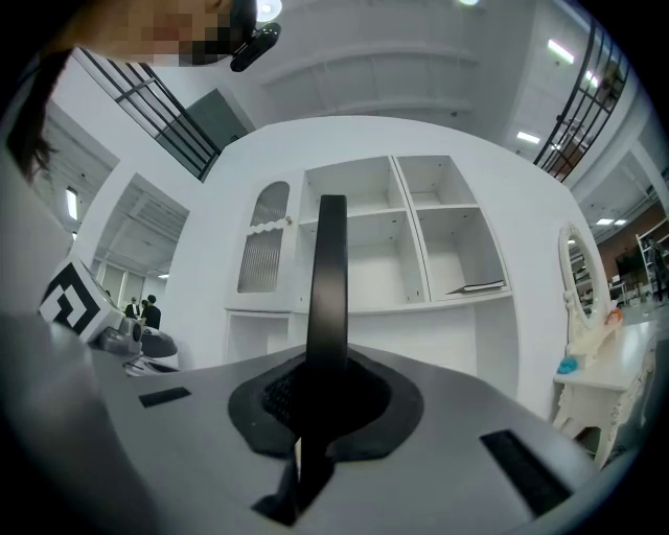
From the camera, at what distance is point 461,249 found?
59.9 centimetres

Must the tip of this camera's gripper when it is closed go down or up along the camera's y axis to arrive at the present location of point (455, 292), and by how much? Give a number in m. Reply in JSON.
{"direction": "down", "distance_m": 0.028}

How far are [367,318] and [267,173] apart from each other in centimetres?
135.8

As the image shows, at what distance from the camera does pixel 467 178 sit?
488mm

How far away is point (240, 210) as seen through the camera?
3.584 ft

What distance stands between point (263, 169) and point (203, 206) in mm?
808

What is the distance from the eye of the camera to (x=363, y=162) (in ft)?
2.15

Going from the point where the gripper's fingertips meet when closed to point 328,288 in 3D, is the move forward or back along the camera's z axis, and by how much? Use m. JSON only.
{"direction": "back", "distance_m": 0.028}

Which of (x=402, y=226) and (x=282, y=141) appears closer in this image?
(x=402, y=226)

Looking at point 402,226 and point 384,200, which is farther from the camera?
point 384,200

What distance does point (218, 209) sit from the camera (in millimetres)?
1210

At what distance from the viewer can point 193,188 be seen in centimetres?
144.0

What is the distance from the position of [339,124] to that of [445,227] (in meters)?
1.50

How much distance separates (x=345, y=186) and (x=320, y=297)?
83.5 centimetres

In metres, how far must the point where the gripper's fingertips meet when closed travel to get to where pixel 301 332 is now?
0.45

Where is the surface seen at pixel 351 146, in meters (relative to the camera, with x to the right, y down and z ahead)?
(0.141, -0.921, 1.064)

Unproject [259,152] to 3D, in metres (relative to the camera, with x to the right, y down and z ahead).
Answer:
(-0.830, -1.261, 1.454)

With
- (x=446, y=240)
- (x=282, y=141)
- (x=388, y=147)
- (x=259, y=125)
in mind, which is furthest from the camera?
(x=259, y=125)

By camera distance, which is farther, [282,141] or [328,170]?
[282,141]

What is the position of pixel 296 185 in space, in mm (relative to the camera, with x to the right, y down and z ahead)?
(-168, -354, 654)

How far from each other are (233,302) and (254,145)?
2069 millimetres

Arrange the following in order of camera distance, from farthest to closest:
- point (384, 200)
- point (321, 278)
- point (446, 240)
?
point (384, 200) > point (446, 240) > point (321, 278)

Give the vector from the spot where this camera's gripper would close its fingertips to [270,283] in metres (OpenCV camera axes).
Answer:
(-0.209, 0.013, 0.406)

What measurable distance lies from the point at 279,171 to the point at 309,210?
2.448 ft

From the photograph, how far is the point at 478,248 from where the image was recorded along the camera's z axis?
48.0 cm

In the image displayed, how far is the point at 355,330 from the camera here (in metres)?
0.63

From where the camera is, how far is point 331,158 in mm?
1053
